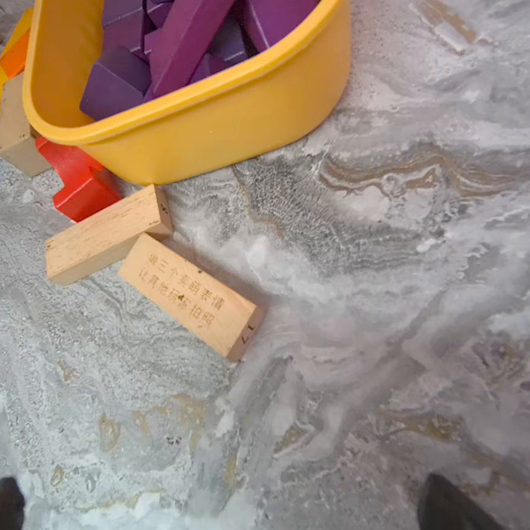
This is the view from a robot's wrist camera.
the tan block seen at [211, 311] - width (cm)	2.4
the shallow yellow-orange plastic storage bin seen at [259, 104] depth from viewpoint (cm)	16.8
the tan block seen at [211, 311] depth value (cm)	17.9
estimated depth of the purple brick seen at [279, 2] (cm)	18.4
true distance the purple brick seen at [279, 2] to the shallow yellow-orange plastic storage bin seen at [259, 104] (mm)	53
